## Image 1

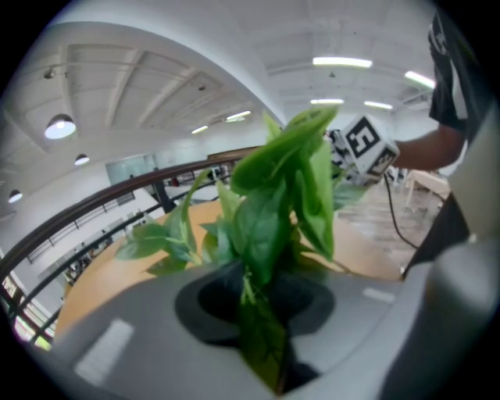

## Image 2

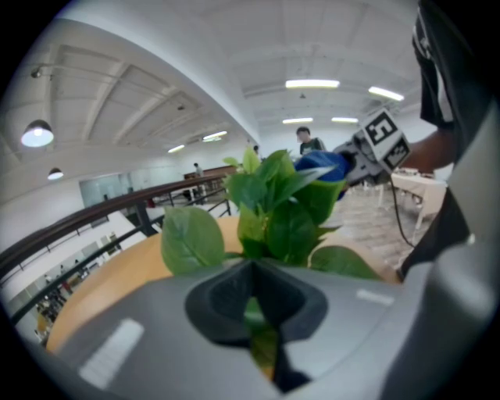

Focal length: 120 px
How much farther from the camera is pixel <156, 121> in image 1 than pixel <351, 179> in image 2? 3.25 m
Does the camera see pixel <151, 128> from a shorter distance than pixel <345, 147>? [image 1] no
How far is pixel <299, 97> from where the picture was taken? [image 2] about 2.77 m
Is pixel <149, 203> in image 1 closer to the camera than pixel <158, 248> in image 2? no
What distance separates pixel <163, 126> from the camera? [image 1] about 3.90 m
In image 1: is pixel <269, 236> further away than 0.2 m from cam no
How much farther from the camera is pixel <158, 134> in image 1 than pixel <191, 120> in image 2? 0.65 m
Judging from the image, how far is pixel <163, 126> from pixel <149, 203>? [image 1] about 3.58 m
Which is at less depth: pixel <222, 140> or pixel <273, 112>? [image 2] pixel <273, 112>
